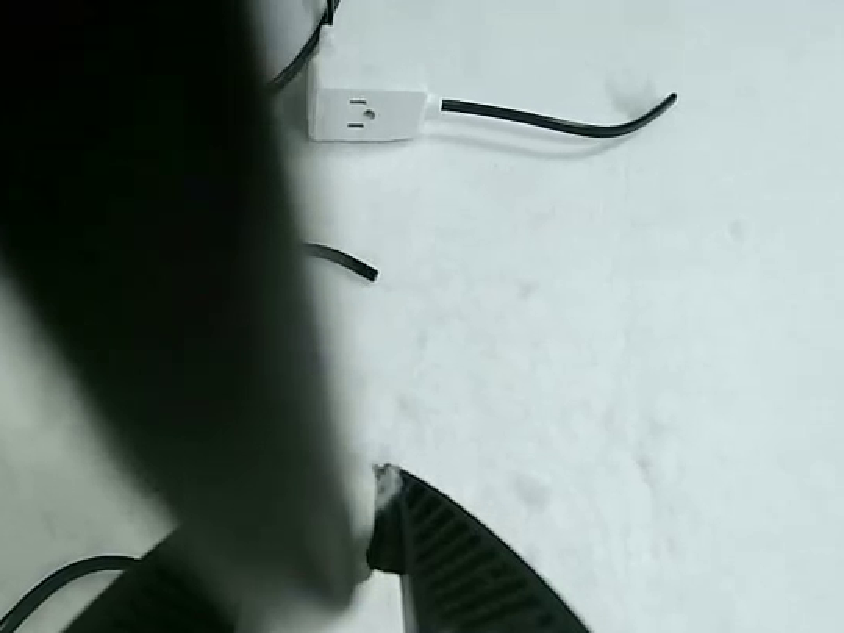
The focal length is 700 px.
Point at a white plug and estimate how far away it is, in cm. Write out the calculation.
Position in the image: (361, 100)
Endpoints: (307, 75), (413, 137)
Apparent size = √((413 − 307)² + (137 − 75)²) = 123 px
Physical size ≈ 5.0 cm
Depth = focal length × physical size / apparent size = 700 × 5.0 / 123 = 28.5 cm
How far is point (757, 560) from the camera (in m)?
0.246
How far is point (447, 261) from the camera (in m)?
0.283
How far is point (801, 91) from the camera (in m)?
0.349
